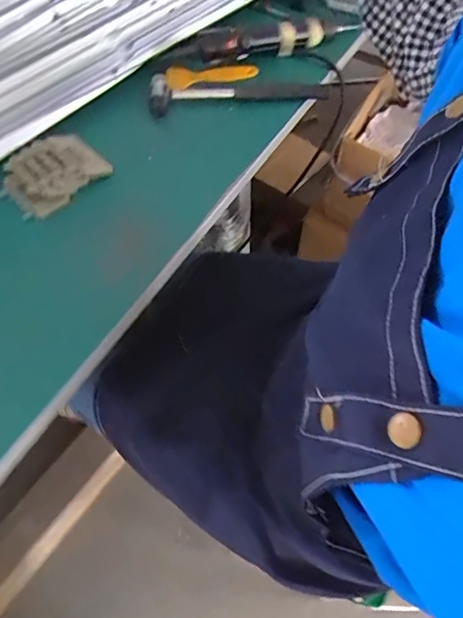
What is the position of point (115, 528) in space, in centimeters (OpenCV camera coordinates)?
(-28.6, 54.0, 119.8)

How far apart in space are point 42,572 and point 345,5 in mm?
1255

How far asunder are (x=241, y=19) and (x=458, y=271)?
2.162 feet

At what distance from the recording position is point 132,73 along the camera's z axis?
67.9 centimetres

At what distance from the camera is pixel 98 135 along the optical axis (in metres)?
0.629

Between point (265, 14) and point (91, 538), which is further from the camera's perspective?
point (91, 538)

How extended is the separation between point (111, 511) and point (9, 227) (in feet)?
2.853

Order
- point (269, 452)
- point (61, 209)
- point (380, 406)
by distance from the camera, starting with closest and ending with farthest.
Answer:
1. point (380, 406)
2. point (269, 452)
3. point (61, 209)

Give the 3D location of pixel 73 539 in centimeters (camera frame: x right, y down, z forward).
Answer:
(-37.2, 54.1, 114.6)

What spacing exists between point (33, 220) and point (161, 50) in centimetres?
30.0

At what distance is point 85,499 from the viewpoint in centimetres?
113.8

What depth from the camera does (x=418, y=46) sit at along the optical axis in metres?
0.460

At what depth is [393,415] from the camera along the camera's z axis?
9.10 inches

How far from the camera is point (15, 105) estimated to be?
57.9 centimetres

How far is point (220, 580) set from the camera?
1.229 m

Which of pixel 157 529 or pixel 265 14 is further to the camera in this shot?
pixel 157 529

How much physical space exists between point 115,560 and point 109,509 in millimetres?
116

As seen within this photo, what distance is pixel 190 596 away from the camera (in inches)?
46.78

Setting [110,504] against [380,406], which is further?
[110,504]

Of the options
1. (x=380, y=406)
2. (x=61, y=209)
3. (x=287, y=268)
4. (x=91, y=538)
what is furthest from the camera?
(x=91, y=538)

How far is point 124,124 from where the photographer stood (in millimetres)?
641

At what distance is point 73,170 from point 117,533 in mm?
944

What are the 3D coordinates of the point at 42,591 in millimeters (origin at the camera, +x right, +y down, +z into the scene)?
(-420, 626, 1079)
